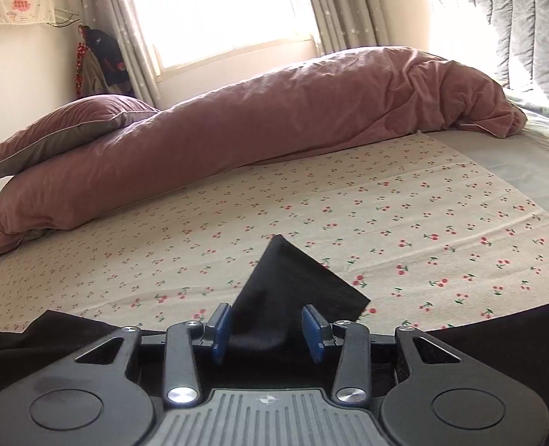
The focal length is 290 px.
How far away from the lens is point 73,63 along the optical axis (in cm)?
186.6

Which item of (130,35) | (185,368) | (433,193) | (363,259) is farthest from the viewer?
(130,35)

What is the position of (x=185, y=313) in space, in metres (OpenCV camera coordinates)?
(-0.090, 0.090, 0.273)

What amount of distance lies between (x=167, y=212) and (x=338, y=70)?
1.601ft

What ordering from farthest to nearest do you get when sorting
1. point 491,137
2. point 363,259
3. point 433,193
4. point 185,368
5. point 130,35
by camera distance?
point 130,35 > point 491,137 > point 433,193 > point 363,259 > point 185,368

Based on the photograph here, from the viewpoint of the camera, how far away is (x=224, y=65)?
6.962ft

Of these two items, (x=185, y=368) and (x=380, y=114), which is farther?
(x=380, y=114)

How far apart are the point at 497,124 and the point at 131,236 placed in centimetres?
81.0

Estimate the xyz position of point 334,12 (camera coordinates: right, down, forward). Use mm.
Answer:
(473, -1674, 1810)

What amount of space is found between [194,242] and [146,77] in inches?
92.05

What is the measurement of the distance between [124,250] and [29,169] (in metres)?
0.58

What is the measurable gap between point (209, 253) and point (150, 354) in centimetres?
28.4

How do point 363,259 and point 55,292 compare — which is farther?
point 55,292

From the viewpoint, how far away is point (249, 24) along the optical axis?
6.455 feet

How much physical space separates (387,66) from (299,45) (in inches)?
69.92

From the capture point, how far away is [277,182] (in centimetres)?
52.0

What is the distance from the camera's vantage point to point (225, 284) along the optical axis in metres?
0.30

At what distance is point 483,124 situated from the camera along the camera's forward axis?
521 mm

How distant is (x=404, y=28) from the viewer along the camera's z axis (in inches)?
66.96

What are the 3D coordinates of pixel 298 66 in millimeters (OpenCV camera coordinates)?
(60, -390, 641)

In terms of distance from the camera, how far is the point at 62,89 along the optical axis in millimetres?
1757

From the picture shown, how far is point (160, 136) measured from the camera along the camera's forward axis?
55.5 centimetres

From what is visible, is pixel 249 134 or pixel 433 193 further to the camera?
pixel 249 134
